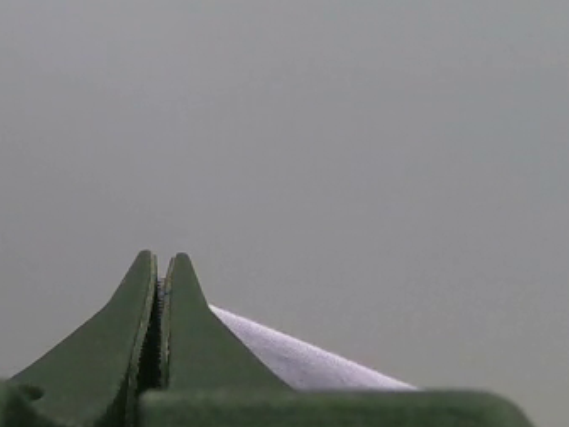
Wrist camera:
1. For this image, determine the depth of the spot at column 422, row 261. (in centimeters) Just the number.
76.7
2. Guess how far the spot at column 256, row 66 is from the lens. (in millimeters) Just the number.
689
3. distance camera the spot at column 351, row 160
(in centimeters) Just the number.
72.6
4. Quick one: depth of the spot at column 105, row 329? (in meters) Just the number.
0.096
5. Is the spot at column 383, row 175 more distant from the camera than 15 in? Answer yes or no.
Yes.
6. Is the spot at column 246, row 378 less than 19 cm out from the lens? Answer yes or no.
Yes.
